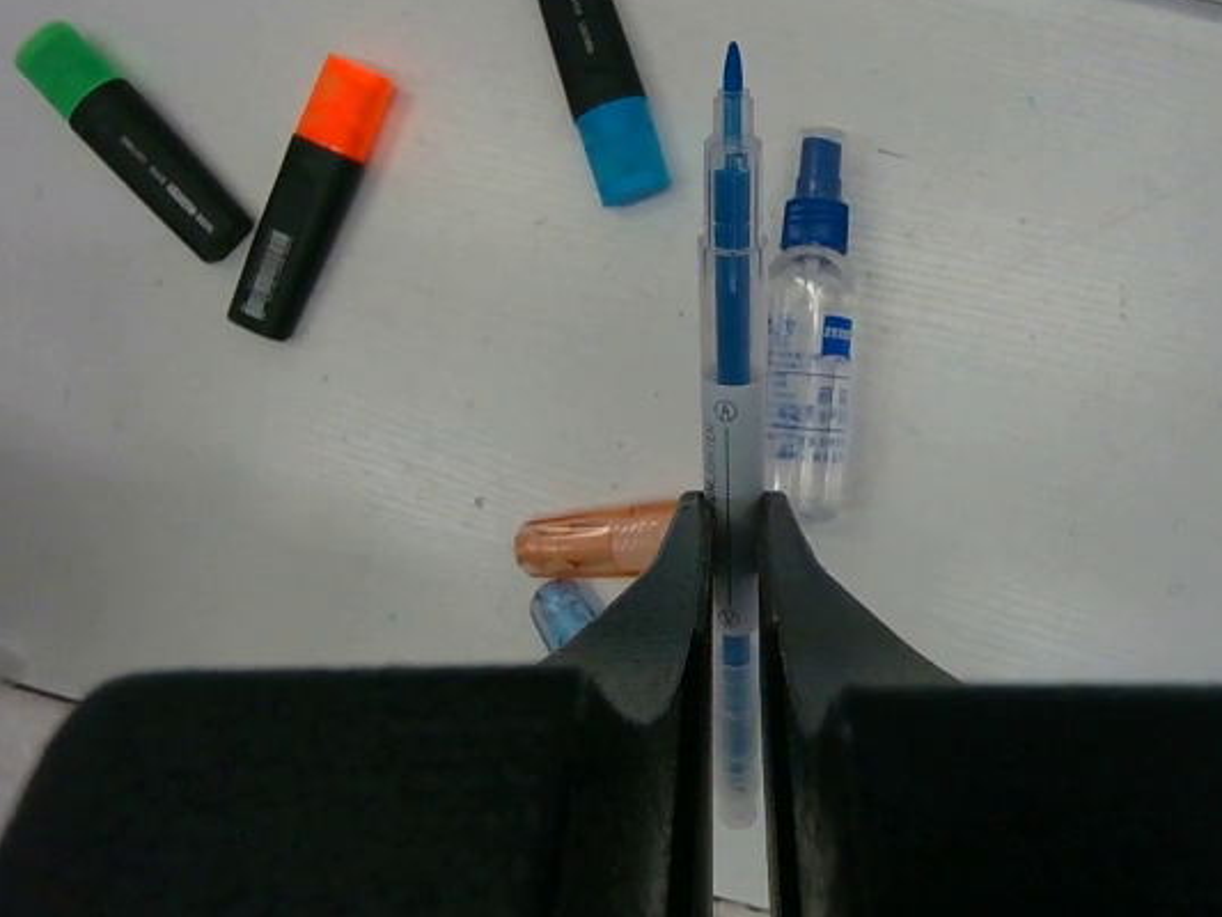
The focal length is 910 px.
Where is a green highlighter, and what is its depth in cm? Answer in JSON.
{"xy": [76, 79], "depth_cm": 32.6}
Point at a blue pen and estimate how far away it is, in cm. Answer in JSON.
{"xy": [734, 319], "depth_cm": 12.6}
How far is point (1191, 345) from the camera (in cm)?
31.1
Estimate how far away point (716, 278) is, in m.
0.125
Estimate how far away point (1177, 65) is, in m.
0.313
